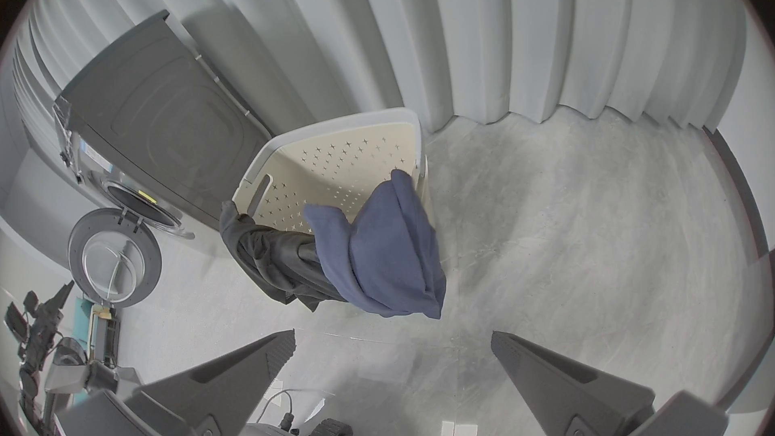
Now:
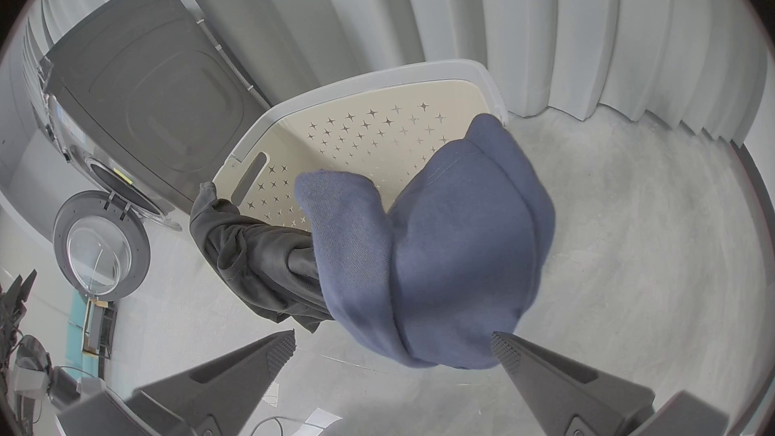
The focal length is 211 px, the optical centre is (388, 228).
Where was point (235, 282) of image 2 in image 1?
[263, 269]
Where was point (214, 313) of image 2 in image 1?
[225, 310]
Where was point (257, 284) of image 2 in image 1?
[275, 270]
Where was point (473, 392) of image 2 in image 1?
[440, 353]
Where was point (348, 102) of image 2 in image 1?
[330, 137]
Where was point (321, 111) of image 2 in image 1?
[310, 143]
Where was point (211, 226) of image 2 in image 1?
[241, 233]
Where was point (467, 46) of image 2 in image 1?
[430, 68]
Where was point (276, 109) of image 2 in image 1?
[275, 140]
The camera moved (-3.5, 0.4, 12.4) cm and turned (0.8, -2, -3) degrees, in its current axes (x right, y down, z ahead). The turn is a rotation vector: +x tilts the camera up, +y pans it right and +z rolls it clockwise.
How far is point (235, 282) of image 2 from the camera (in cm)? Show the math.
Match in image 1: (263, 269)
Lens distortion: too large to triangulate
Estimated depth: about 17.5 cm
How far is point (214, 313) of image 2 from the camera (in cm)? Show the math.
Match in image 1: (225, 310)
Lens distortion: too large to triangulate
Estimated depth: about 61.7 cm
